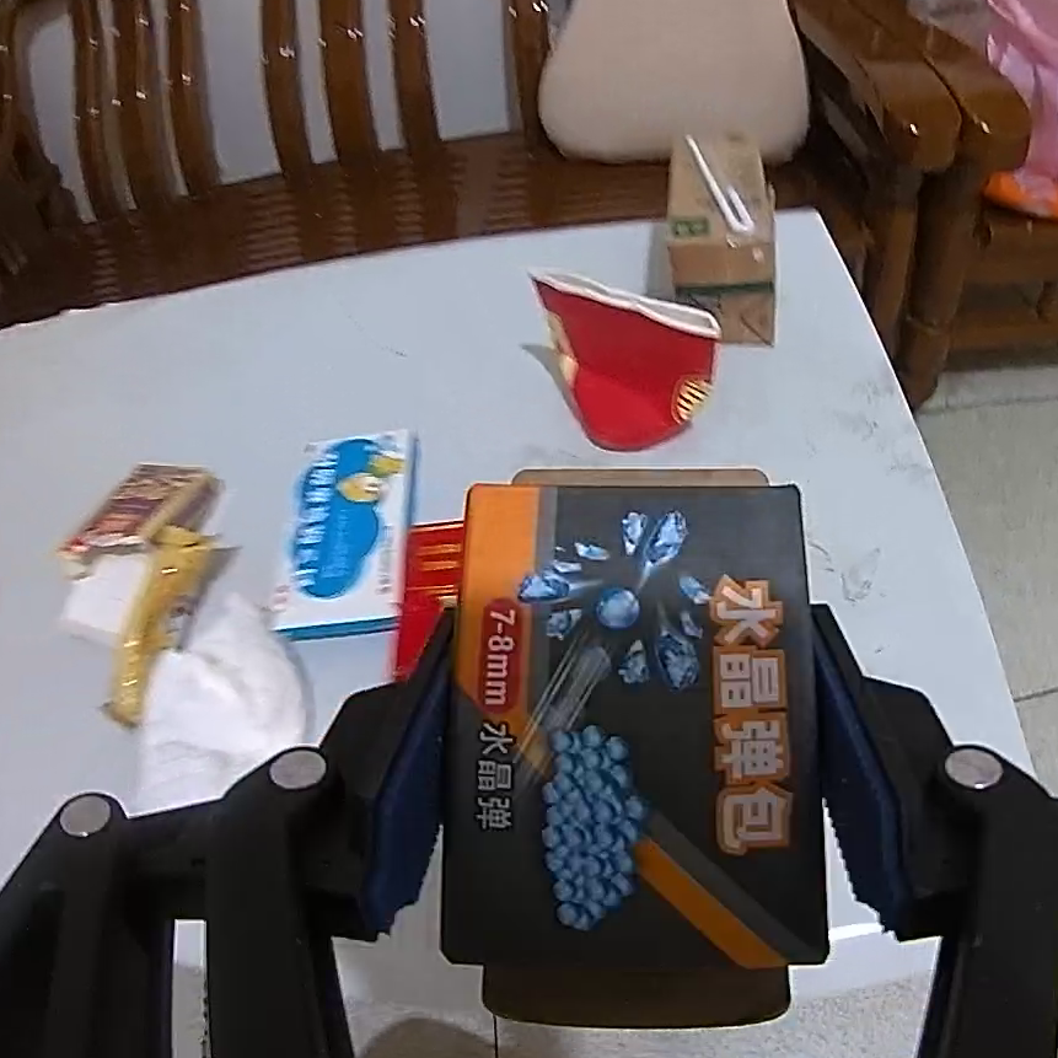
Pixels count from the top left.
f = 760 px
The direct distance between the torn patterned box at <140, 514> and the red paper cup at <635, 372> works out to 26.8 centimetres.
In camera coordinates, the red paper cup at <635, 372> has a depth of 36.0 centimetres.
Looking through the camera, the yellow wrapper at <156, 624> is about 28.8 centimetres away.
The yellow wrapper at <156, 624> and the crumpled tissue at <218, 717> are 6.8 centimetres apart.
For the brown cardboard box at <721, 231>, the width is 5.6 centimetres.
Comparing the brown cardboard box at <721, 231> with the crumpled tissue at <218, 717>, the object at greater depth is the brown cardboard box.
